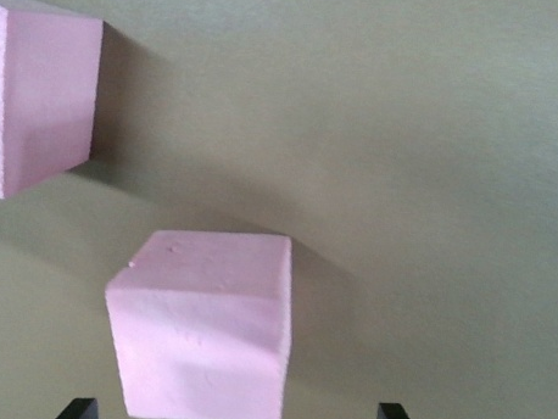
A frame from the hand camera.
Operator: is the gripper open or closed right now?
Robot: it's open
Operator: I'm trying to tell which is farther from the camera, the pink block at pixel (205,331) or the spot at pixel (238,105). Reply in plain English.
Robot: The farther one is the spot at pixel (238,105).
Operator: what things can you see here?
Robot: two pink blocks, a plain brownish surface and two dark gripper tips
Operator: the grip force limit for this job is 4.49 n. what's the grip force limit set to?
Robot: 4.49 n
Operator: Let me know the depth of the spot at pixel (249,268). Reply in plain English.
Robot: The camera is 182 mm from the spot at pixel (249,268).
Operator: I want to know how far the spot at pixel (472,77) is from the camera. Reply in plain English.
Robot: The camera is 186 mm from the spot at pixel (472,77).
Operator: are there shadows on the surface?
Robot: yes, there are shadows on the surface.
